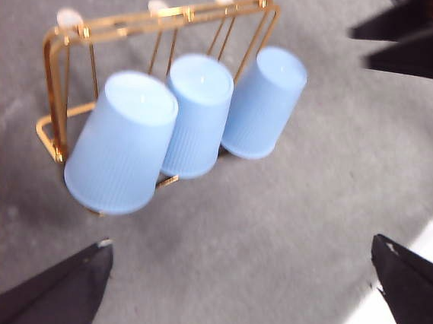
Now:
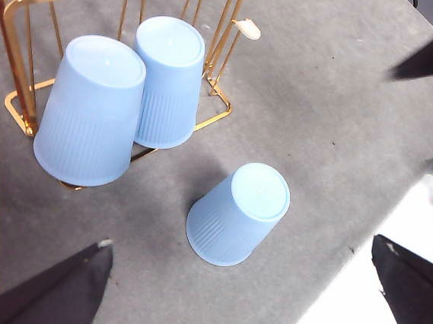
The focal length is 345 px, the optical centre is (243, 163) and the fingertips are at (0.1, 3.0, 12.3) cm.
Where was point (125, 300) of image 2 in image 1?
out of view
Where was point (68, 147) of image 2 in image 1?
[98, 177]
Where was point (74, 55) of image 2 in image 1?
[112, 92]
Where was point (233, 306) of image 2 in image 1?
out of view
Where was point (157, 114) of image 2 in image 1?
[184, 146]
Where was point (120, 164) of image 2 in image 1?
[145, 195]
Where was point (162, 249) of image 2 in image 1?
[181, 277]
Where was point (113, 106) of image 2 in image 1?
[145, 140]
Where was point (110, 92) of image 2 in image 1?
[143, 127]
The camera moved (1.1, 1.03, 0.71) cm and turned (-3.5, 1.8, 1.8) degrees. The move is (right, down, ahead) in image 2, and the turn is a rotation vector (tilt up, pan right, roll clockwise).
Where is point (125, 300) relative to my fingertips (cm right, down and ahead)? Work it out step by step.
In image 1: out of view, so can't triangulate
Depth ≈ 32.0 cm
Right of the camera ≈ -10.8 cm
Down from the camera ≈ 12.6 cm
Offset = (right, down, depth) − fingertips = (-10.8, 12.6, 32.0) − (0.1, 3.0, 12.3) = (-10.9, 9.6, 19.7) cm
Between the fingers? no
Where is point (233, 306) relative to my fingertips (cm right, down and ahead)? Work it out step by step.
In image 1: out of view, so can't triangulate
Depth ≈ 35.3 cm
Right of the camera = (x − centre x) × depth / focal length = (233 − 243) × 35.3 / 345 = -1.0 cm
Down from the camera = (y − centre y) × depth / focal length = (306 − 163) × 35.3 / 345 = 14.6 cm
Offset = (right, down, depth) − fingertips = (-1.0, 14.6, 35.3) − (0.1, 3.0, 12.3) = (-1.1, 11.6, 23.0) cm
Between the fingers? no
